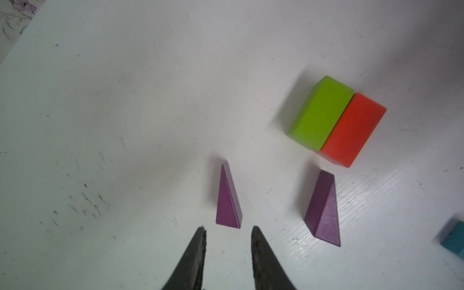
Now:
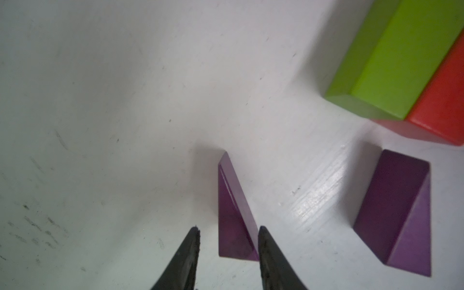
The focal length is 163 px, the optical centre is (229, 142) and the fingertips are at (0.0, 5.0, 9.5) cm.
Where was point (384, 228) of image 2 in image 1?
[316, 215]
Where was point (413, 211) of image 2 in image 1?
[327, 202]
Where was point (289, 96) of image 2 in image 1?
[267, 132]
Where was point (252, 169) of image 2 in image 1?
[242, 174]
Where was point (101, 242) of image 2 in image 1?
[132, 216]
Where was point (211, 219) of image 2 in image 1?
[213, 205]
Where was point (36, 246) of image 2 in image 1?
[83, 216]
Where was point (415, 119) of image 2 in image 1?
[325, 151]
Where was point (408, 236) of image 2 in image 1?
[326, 220]
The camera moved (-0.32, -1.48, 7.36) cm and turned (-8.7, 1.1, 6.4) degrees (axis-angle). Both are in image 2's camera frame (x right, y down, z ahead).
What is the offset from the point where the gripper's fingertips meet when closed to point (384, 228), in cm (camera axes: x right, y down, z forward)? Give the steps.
In image 1: (316, 215)
Lens distortion: small
Without the rotation = (316, 215) rotated by (8.7, -1.1, -6.4) degrees = (314, 177)
Parallax in x = 314 - 384 = -70 px
Pixels from centre = 314 - 229 = 85 px
Depth = (focal length · move right - pixels from centre · move ahead) / parallax = (163 · (-0.32) - 85 · 7.36) / (-70) = (-52.16 - 625.6) / (-70) = -677.76 / (-70) = 9.7 cm
Right of the camera ≈ 9.3 cm
Down from the camera ≈ 4.8 cm
From the fingertips = (right, down, depth) - fingertips = (9.3, 4.8, 9.7) - (0.0, 5.0, 9.5) = (9.3, -0.2, 0.2) cm
Between the fingers? no
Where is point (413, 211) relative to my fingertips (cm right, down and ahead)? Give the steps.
In image 1: (327, 202)
Lens distortion: small
Without the rotation = (327, 202) rotated by (8.7, -1.1, -6.4) degrees = (324, 164)
Parallax in x = 324 - 413 = -89 px
Pixels from centre = 324 - 229 = 95 px
Depth = (focal length · move right - pixels from centre · move ahead) / parallax = (163 · (-0.32) - 95 · 7.36) / (-89) = (-52.16 - 699.2) / (-89) = -751.36 / (-89) = 8.4 cm
Right of the camera ≈ 9.6 cm
Down from the camera ≈ 3.3 cm
From the fingertips = (right, down, depth) - fingertips = (9.6, 3.3, 8.4) - (0.0, 5.0, 9.5) = (9.6, -1.7, -1.1) cm
Between the fingers? no
